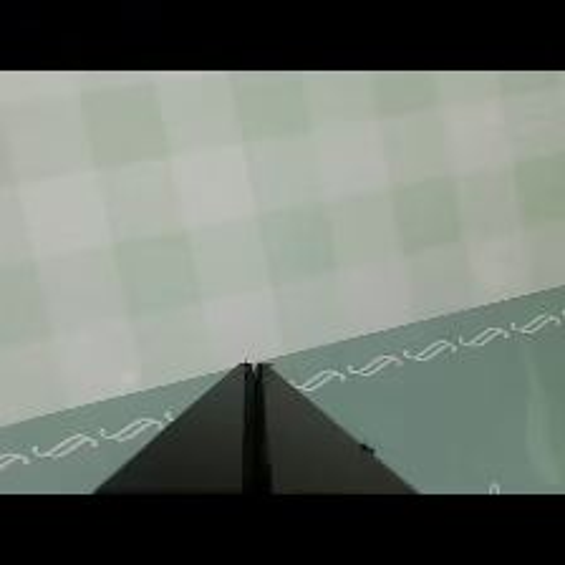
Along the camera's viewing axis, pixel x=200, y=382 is 32.5 centimeters out.
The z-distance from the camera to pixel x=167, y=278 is 31.9 centimeters.
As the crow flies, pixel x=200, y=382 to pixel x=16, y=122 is 16.1 centimeters.
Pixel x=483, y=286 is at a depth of 35.6 centimeters.
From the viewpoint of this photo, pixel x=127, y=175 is 31.2 centimeters away.
